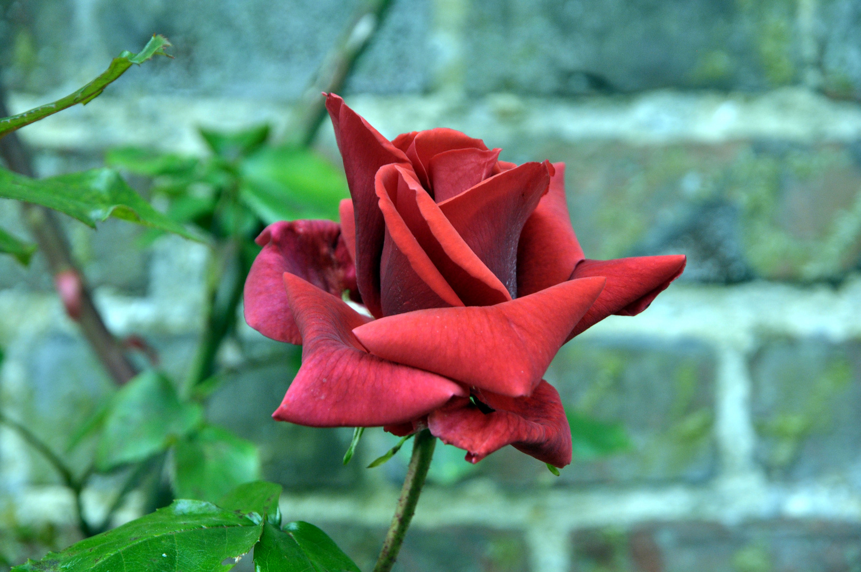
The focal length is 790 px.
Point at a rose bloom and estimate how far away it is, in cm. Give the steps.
Pixel: (437, 294)
Endpoints: (248, 276), (640, 311)
Apparent size = sqrt((640 - 248)**2 + (311 - 276)**2) = 394 px
Real size ~ 8.1 cm
Depth = focal length * real size / apparent size = 790 * 8.1 / 394 = 16.2 cm
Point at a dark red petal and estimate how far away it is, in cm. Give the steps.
Pixel: (485, 337)
Endpoints: (372, 352), (591, 304)
Apparent size = sqrt((591 - 372)**2 + (352 - 304)**2) = 224 px
Real size ~ 4.3 cm
Depth = focal length * real size / apparent size = 790 * 4.3 / 224 = 15.2 cm
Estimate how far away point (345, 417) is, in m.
0.148
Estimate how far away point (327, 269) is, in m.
0.191
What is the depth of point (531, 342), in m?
0.153
